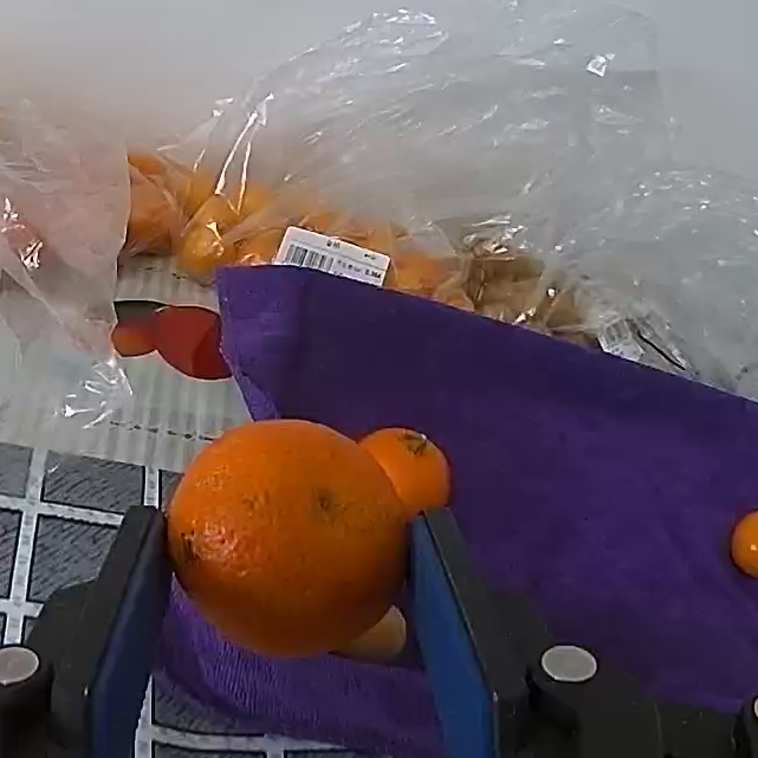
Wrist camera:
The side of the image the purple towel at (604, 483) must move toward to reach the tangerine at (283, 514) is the left.
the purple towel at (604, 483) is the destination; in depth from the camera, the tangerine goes farther
